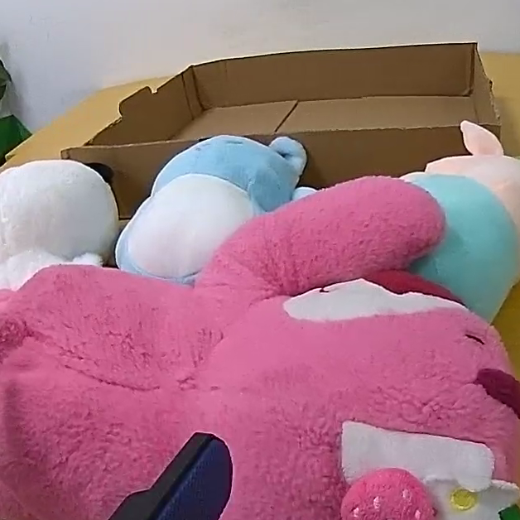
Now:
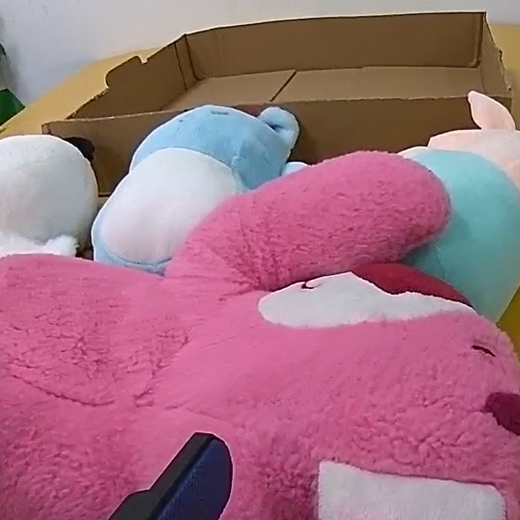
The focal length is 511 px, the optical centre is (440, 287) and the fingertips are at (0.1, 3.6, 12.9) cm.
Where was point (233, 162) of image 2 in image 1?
[249, 187]
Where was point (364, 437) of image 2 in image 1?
[378, 401]
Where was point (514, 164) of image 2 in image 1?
[503, 186]
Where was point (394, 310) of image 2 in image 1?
[399, 307]
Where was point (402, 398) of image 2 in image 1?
[407, 373]
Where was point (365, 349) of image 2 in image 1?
[377, 336]
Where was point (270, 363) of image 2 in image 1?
[297, 350]
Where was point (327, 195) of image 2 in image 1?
[340, 214]
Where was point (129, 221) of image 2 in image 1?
[155, 240]
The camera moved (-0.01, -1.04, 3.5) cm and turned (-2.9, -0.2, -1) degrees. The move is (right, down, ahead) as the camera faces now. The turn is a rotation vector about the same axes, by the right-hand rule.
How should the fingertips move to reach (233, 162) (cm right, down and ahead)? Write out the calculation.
Match in image 1: (249, 187)
Lens distortion: too large to triangulate
Depth ≈ 30.4 cm
Right of the camera ≈ -13.4 cm
Down from the camera ≈ -8.1 cm
From the fingertips = (right, down, depth) - fingertips = (-13.4, -8.1, 30.4) - (0.1, 3.6, 12.9) = (-13.5, -11.7, 17.5) cm
Would the fingertips close on that exact spot? no
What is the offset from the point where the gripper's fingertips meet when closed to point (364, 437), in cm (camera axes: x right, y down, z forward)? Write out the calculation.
Match in image 1: (378, 401)
Lens distortion: small
Without the rotation = (378, 401) rotated by (2.9, 0.2, 1) degrees = (379, 373)
Shift in y = 373 - 437 = -64 px
Pixels from centre = 373 - 287 = 86 px
Depth = (focal length × move down - pixels from centre × move ahead) / shift = (511 × (-1.04) - 86 × 3.5) / (-64) = (-531.44 - 301) / (-64) = -832.44 / (-64) = 13.0 cm
Right of the camera ≈ -2.0 cm
Down from the camera ≈ 4.0 cm
From the fingertips = (right, down, depth) - fingertips = (-2.0, 4.0, 13.0) - (0.1, 3.6, 12.9) = (-2.1, 0.4, 0.1) cm
Would the fingertips close on that exact spot? maybe
